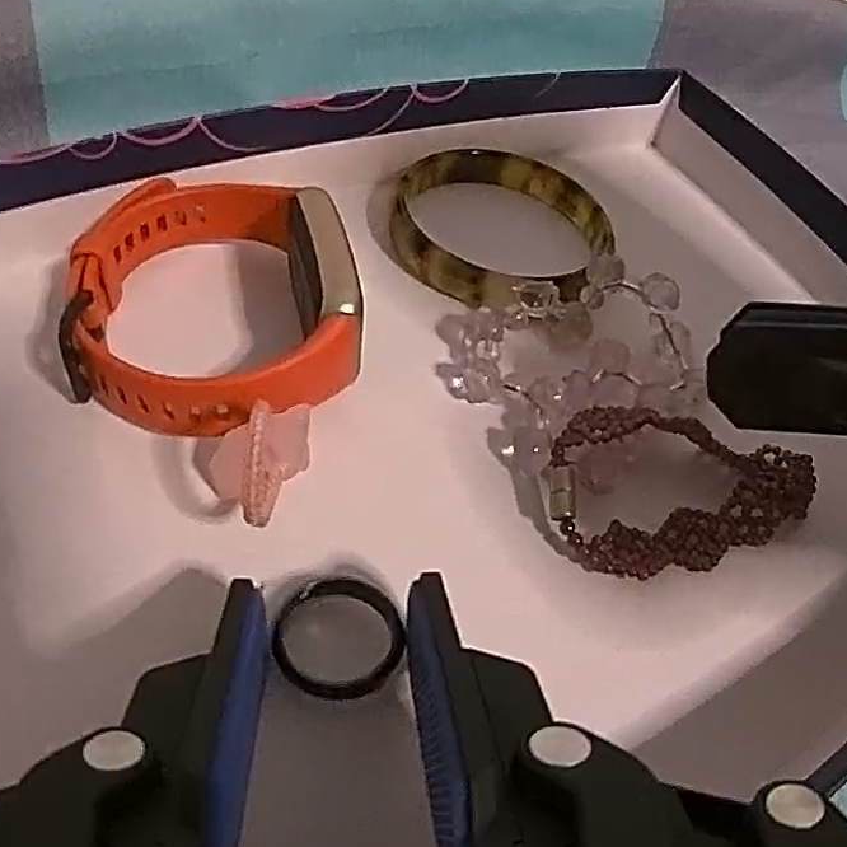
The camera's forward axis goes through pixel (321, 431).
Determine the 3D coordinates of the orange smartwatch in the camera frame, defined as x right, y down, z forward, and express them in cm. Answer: (-4.1, -4.4, 17.9)
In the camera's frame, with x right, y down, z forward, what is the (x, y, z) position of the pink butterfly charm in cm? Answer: (-1.3, 1.0, 14.3)
